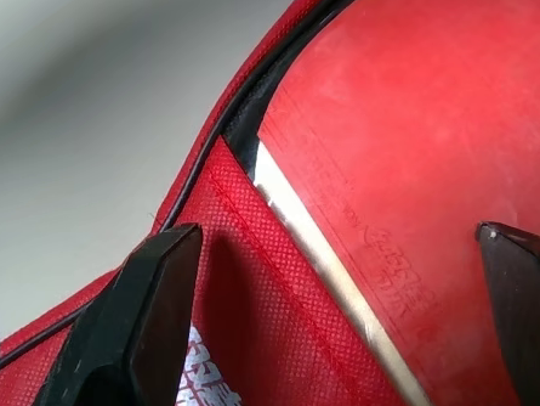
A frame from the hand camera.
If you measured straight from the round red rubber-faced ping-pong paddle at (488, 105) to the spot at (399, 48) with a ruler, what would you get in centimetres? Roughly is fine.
3 centimeters
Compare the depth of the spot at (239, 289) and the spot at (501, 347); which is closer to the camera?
the spot at (501, 347)
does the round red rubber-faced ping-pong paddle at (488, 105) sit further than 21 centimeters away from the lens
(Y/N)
N
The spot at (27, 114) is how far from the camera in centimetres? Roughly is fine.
18 centimeters
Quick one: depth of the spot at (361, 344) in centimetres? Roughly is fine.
12 centimeters
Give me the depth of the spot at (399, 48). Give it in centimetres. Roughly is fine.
13 centimeters
